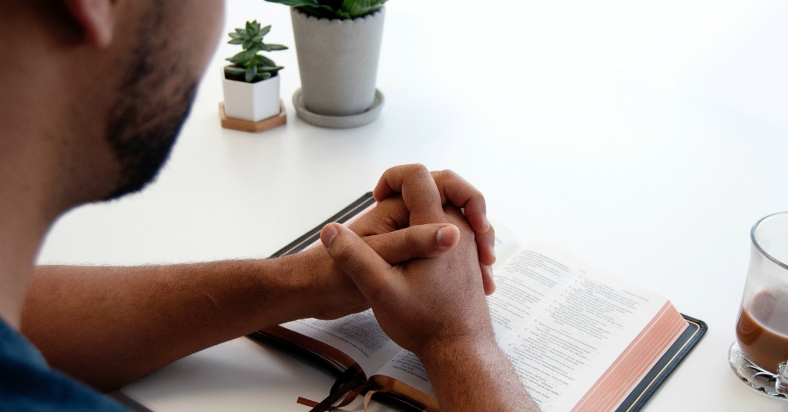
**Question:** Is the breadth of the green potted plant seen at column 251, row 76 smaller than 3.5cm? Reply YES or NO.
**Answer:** NO

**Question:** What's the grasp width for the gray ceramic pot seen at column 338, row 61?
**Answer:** 11cm

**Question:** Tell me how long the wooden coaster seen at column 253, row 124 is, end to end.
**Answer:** 8cm

